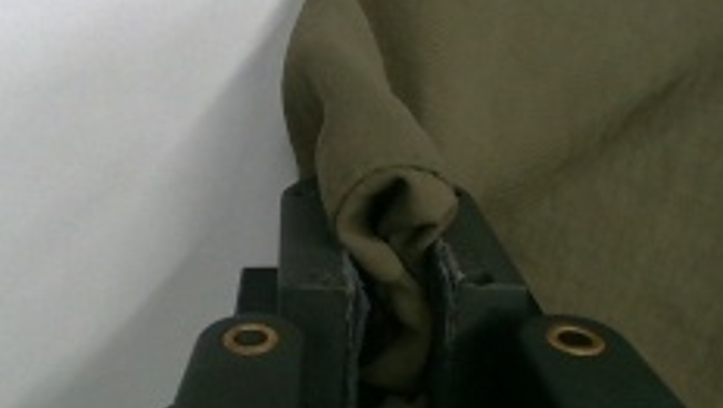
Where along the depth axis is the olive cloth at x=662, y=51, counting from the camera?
13.2cm.
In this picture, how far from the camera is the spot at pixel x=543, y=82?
12.1cm.
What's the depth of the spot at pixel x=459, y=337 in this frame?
7.9cm.
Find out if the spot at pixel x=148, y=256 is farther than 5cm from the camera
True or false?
True.
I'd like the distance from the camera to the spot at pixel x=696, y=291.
11.0cm.
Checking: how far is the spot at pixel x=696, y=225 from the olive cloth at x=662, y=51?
3.7cm.
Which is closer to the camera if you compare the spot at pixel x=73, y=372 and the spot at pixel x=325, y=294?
The spot at pixel x=325, y=294.
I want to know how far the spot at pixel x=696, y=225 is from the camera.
11.5cm.
